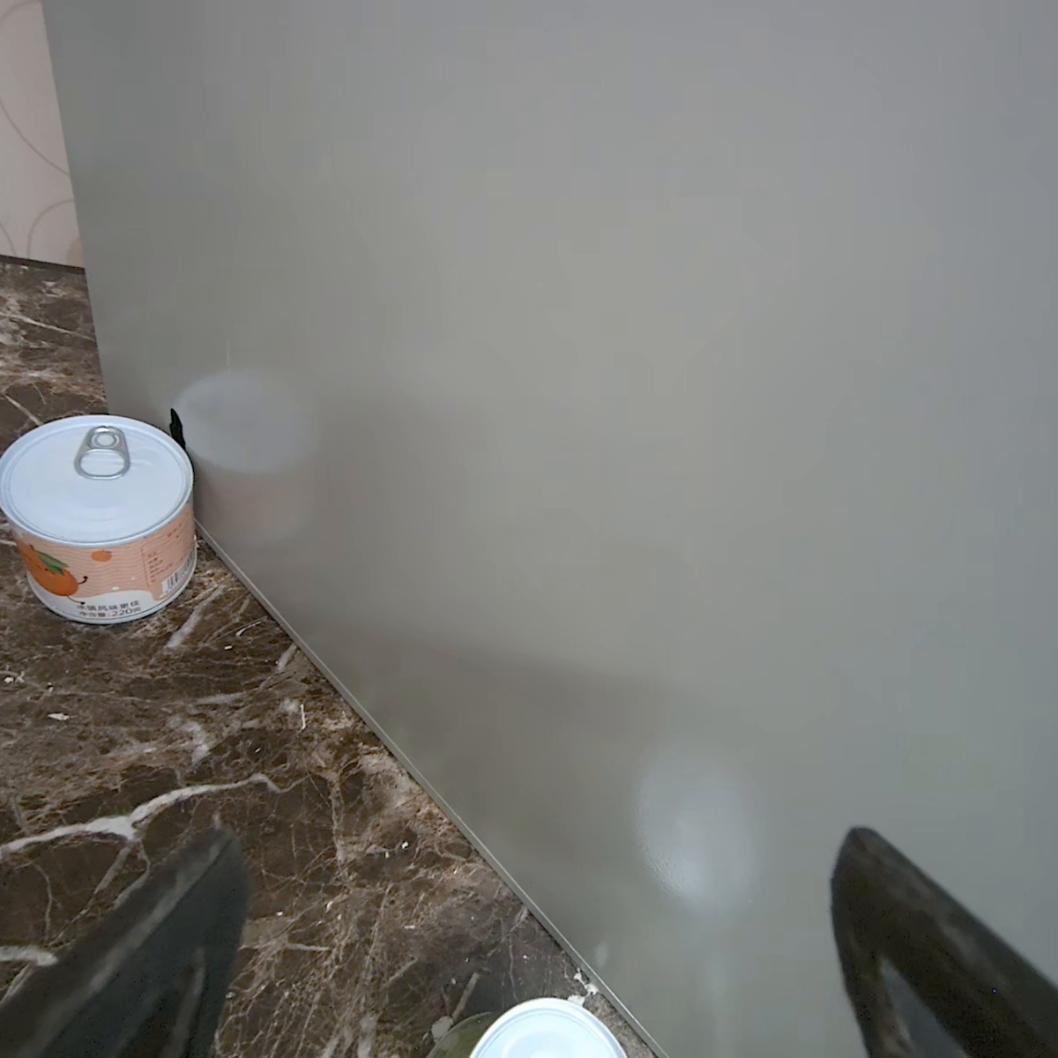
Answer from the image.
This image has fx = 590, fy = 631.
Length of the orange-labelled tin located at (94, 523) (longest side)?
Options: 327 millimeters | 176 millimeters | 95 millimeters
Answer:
95 millimeters
